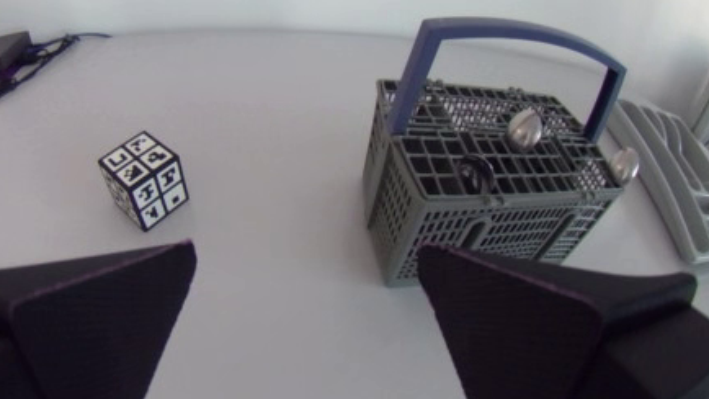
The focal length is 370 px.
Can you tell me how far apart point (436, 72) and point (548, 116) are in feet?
1.013

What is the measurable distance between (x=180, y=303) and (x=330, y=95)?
1.488 ft

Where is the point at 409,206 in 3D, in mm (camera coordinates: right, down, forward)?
(38, 5, 258)

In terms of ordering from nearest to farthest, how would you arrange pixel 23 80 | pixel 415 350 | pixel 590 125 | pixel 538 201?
pixel 538 201, pixel 415 350, pixel 590 125, pixel 23 80

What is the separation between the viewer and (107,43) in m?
0.553

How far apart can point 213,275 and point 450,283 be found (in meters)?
0.259

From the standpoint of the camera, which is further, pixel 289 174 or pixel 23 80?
pixel 23 80

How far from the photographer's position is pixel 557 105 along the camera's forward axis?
352 millimetres

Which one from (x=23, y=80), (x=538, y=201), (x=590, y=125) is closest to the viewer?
(x=538, y=201)

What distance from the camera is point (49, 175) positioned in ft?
1.091

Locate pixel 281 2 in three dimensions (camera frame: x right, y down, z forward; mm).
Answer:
(-128, -364, 608)

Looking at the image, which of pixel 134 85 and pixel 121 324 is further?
pixel 134 85

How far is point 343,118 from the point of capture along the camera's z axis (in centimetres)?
47.7

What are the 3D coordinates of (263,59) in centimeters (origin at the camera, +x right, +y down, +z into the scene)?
(-14.5, -22.6, 55.7)

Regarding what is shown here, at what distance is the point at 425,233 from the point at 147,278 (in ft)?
0.708

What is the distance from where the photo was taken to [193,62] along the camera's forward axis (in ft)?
1.738

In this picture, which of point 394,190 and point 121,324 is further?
point 394,190

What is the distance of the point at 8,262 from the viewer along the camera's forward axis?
0.825 feet

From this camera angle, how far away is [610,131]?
572mm

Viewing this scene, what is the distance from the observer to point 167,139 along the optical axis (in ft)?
1.326

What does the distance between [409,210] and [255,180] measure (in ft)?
0.629

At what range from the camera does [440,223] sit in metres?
0.265

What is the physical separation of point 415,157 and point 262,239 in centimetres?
16.5
